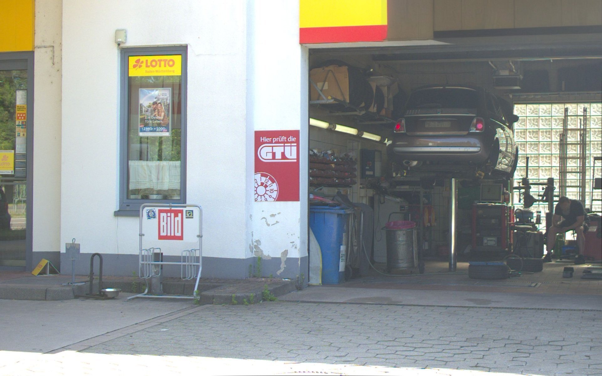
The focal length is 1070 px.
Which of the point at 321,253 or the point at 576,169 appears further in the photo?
the point at 576,169

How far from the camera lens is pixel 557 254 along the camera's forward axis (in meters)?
19.3

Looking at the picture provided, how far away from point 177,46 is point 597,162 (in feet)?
34.5

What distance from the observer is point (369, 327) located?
10344 millimetres

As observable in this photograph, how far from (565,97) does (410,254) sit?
6890mm

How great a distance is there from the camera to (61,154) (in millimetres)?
14645

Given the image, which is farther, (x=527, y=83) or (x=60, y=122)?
(x=527, y=83)

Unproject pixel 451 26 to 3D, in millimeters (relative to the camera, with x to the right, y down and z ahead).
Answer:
(1854, -1907, 13091)

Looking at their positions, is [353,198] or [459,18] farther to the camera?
[353,198]

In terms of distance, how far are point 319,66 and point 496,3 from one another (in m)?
3.19

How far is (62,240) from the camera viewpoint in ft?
48.0

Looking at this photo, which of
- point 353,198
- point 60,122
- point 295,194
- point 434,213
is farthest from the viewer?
point 434,213

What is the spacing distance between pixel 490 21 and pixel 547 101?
29.2ft

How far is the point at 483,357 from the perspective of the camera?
29.2ft

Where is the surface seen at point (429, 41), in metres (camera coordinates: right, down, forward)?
(1.60, -1.73, 13.16)

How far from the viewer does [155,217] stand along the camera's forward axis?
12.8 metres

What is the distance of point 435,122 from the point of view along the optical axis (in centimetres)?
1564

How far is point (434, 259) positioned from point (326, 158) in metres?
5.47

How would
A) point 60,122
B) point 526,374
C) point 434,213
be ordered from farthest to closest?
point 434,213 → point 60,122 → point 526,374

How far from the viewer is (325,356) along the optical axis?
29.0ft

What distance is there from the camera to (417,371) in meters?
8.08

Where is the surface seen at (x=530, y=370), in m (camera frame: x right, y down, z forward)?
(1.79, 1.43, 8.29)

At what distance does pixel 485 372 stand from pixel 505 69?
1257 cm
